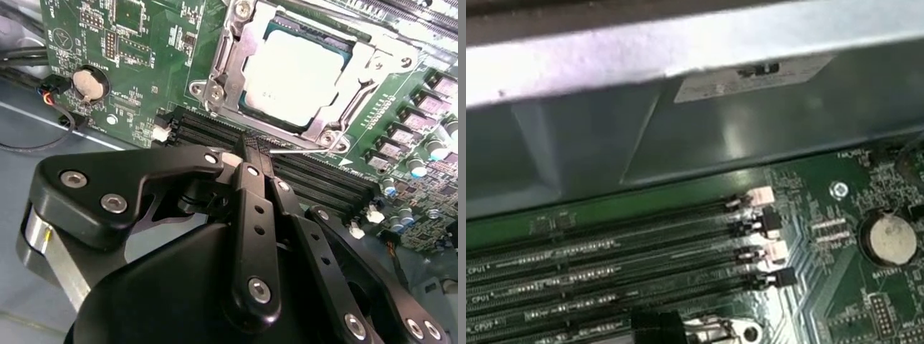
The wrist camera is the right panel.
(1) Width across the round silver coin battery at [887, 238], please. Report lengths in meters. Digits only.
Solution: 0.021
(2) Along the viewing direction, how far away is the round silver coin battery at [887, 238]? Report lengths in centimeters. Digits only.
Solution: 19.9
